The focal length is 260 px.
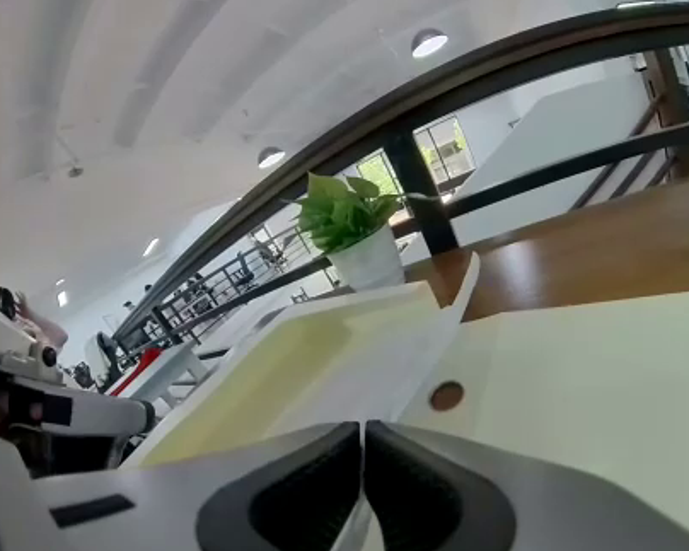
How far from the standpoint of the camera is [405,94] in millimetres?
379

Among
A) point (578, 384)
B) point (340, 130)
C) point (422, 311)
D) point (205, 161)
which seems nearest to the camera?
point (578, 384)

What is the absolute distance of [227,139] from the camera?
479.5 centimetres

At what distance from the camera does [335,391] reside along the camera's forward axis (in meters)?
0.245

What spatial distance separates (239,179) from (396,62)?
3.772m

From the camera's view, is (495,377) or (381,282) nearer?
(495,377)

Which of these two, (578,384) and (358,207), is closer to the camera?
(578,384)

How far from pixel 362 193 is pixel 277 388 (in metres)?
0.283

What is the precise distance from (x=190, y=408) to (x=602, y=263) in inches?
17.65

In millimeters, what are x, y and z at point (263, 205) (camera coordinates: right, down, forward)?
(-190, -165, 592)

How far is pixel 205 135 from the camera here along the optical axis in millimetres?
4379

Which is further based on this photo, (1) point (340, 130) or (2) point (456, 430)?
(1) point (340, 130)

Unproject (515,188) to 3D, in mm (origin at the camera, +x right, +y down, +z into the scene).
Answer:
(301, -161, 398)

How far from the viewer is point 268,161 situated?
430.3 cm

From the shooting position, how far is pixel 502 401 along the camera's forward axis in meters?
0.138

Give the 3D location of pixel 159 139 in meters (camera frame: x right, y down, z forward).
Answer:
(-3.189, -2.387, 3.750)

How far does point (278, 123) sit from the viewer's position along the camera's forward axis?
4920 mm

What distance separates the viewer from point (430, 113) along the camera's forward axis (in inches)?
15.19

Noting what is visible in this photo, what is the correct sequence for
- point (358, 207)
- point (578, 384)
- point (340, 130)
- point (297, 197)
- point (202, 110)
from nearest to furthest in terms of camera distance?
point (578, 384), point (358, 207), point (340, 130), point (297, 197), point (202, 110)

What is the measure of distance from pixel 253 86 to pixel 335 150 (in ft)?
15.127

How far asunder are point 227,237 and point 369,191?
1.580 ft

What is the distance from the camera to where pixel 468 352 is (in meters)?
0.195

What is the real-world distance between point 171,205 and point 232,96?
2.177 m
